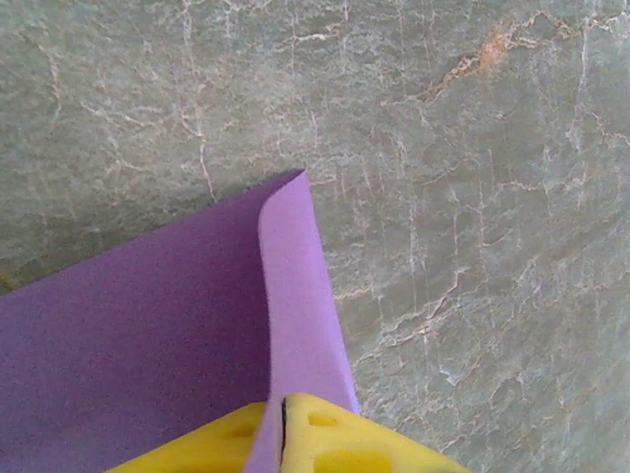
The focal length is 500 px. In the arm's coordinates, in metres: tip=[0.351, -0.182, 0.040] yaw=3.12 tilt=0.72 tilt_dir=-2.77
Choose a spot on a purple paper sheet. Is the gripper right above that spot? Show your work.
Purple paper sheet: pixel (206, 318)
Spot straight below the gripper: (222, 374)
Error right in the image ≈ -0.003 m
Error up in the image ≈ 0.015 m
Image right, in the arm's axes = (cos(yaw), sin(yaw)) = (cos(3.12), sin(3.12)) = (-1.000, 0.022)
Image up, in the arm's axes = (-sin(yaw), cos(yaw)) = (-0.022, -1.000)
Move = error right * image right + error up * image up = -0.003 * (-1.000, 0.022) + 0.015 * (-0.022, -1.000) = (0.003, -0.015) m
Target = tip + move = (0.351, -0.182) + (0.003, -0.015) = (0.354, -0.197) m
Length of the move = sqrt(0.003^2 + (-0.015)^2) = 0.015 m
Lined up (within 0.02 m)? 0.015 < 0.02, so yes
